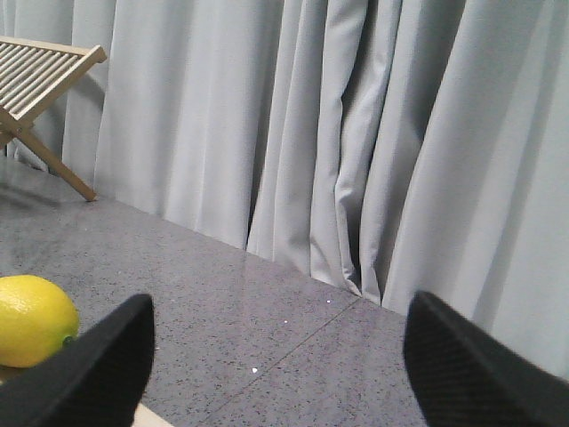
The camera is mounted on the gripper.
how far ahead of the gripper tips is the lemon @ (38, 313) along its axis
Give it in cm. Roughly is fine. 16 cm
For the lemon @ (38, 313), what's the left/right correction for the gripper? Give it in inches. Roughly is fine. 7 in to the left
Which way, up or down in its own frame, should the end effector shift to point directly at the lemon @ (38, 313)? down
